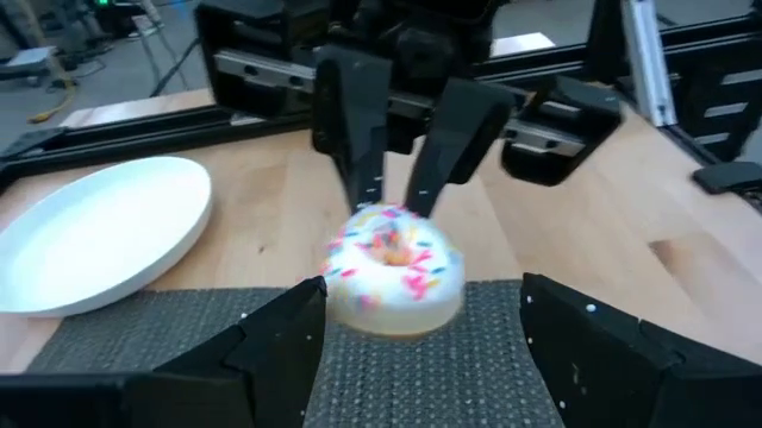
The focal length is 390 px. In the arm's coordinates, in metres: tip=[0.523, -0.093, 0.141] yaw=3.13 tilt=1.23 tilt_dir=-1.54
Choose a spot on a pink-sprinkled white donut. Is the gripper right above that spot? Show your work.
Pink-sprinkled white donut: at (398, 299)
Spot straight below the gripper: (419, 285)
Offset right in the picture ~ -0.006 m
Offset up in the picture ~ -0.008 m
Picture right, in the arm's axes = (cos(yaw), sin(yaw)) = (cos(3.13), sin(3.13)) = (-1.000, 0.012)
Picture up, in the arm's axes = (-sin(yaw), cos(yaw)) = (-0.012, -1.000)
Move = offset right * picture right + offset up * picture up = -0.006 * (-1.000, 0.012) + (-0.008) * (-0.012, -1.000) = (0.006, 0.008) m
New position = tip + move = (0.523, -0.093) + (0.006, 0.008) = (0.529, -0.085) m
Length of the move = sqrt(0.006**2 + 0.008**2) = 0.010 m
Lined up (within 0.02 m)? 0.010 < 0.02, so yes
